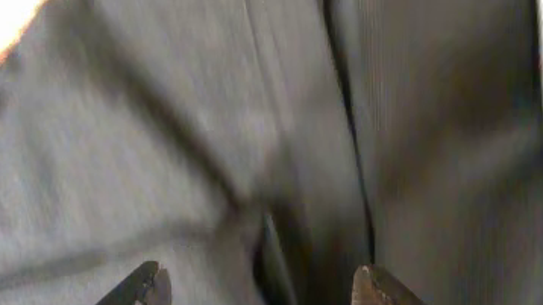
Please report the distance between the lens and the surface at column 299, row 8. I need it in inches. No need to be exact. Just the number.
5
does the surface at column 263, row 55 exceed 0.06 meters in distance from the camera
yep
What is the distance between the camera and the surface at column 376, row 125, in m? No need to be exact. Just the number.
0.13
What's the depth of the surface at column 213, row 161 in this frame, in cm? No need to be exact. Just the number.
15
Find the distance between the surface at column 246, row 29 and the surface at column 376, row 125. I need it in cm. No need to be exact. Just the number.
4
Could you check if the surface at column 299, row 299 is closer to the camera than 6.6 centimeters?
nope
